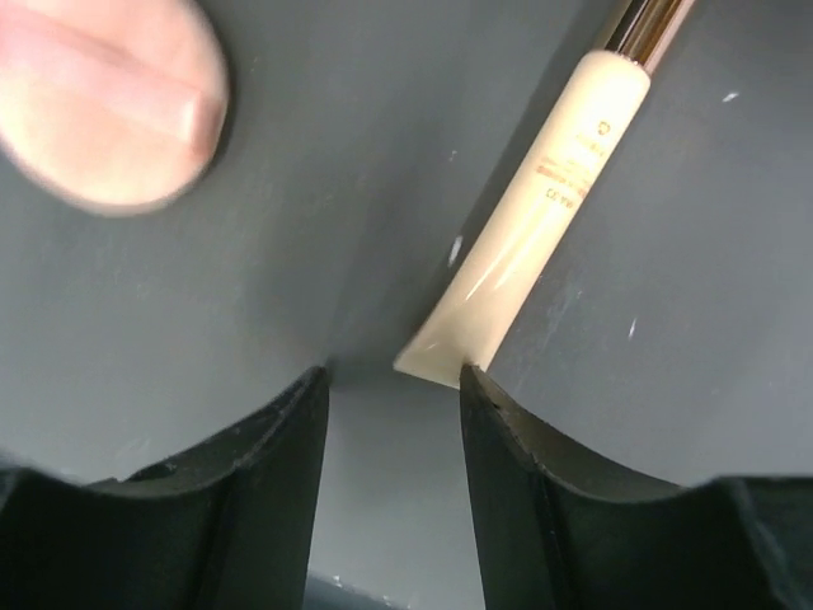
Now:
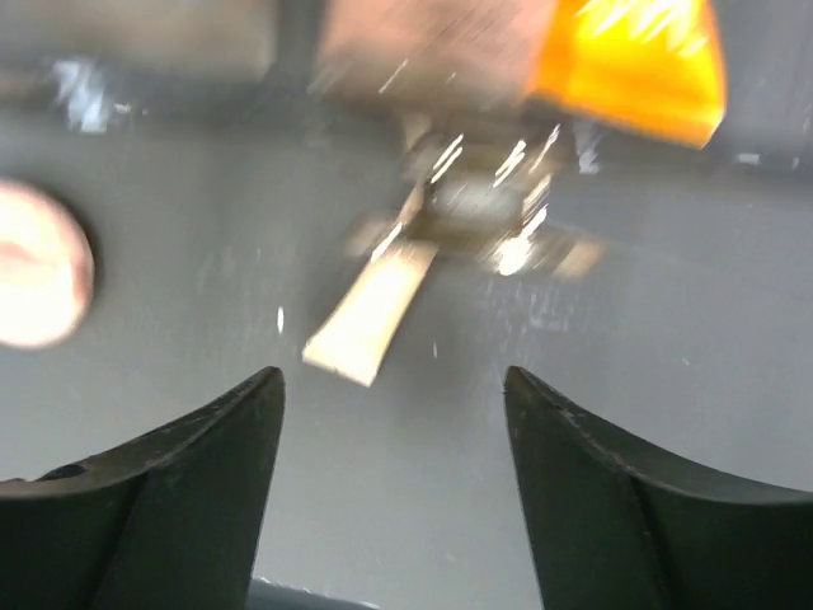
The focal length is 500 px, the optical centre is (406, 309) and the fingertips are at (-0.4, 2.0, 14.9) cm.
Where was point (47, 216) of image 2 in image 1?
[183, 26]
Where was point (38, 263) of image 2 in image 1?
[155, 86]
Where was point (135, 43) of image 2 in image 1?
out of view
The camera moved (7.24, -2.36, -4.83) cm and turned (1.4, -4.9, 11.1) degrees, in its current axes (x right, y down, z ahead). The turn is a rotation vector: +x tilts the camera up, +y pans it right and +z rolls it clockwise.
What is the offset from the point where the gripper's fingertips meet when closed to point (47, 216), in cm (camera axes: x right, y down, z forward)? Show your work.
In image 1: (183, 26)
Lens distortion: small
Corrected for the turn = (183, 26) rotated by (-1.4, 4.9, -11.1) degrees = (189, 94)
Disparity in x = 189 - 47 = 142 px
Pixels from centre = 189 - 406 = -217 px
Depth = (focal length × move right - pixels from centre × move ahead) / disparity = (500 × 7.24 - (-217) × (-4.83)) / 142 = (3620 - 1048.11) / 142 = 2571.89 / 142 = 18.1 cm
Right of the camera ≈ -13.2 cm
Down from the camera ≈ -3.4 cm
From the fingertips = (right, down, depth) - fingertips = (-13.2, -3.4, 18.1) - (-0.4, 2.0, 14.9) = (-12.8, -5.4, 3.2) cm
Between the fingers? no
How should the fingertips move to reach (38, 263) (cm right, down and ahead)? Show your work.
In image 1: (155, 86)
Lens distortion: small
Corrected for the turn = (155, 86) rotated by (-1.4, 4.9, -11.1) degrees = (174, 155)
Disparity in x = 174 - 38 = 136 px
Pixels from centre = 174 - 406 = -232 px
Depth = (focal length × move right - pixels from centre × move ahead) / disparity = (500 × 7.24 - (-232) × (-4.83)) / 136 = (3620 - 1120.56) / 136 = 2499.44 / 136 = 18.4 cm
Right of the camera ≈ -13.8 cm
Down from the camera ≈ -1.7 cm
From the fingertips = (right, down, depth) - fingertips = (-13.8, -1.7, 18.4) - (-0.4, 2.0, 14.9) = (-13.4, -3.7, 3.5) cm
Between the fingers? no
